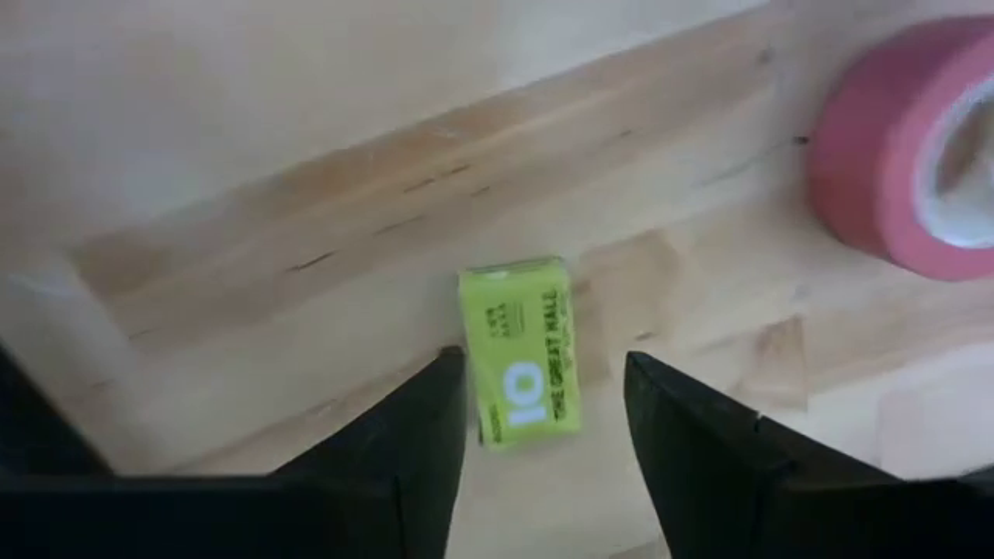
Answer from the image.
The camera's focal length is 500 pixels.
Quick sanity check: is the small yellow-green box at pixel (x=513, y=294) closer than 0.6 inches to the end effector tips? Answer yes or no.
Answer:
No.
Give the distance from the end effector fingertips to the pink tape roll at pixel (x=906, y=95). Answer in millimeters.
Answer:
roughly 107 millimeters
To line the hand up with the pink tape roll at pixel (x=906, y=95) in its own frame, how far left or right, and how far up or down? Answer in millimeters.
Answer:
Right 86 millimeters / up 57 millimeters.
